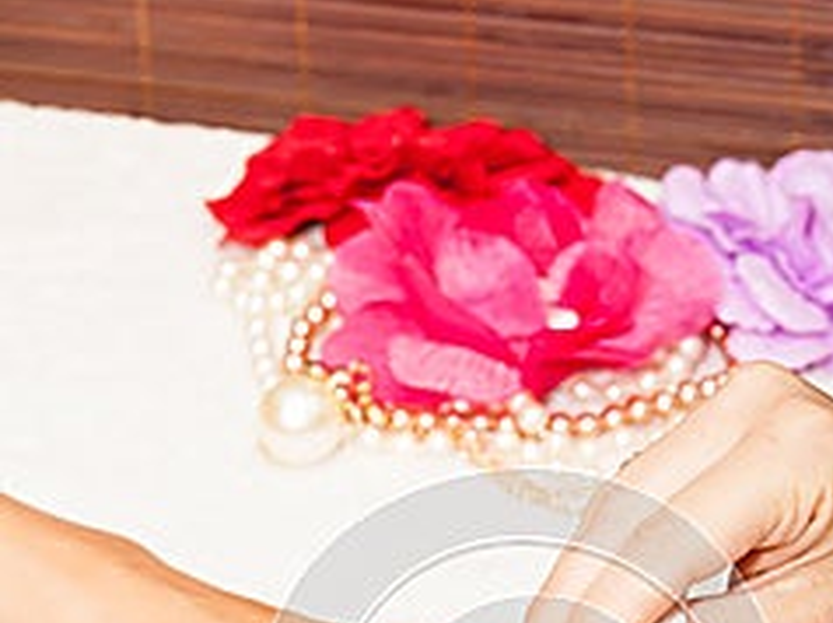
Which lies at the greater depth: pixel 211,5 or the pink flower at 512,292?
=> Pixel 211,5.
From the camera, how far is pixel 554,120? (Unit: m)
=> 1.67 metres.
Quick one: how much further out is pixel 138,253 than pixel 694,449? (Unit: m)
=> 0.34 metres.
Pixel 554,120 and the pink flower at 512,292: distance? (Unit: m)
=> 0.27 metres.
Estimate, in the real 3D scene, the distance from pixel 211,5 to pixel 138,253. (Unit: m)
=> 0.23 metres.
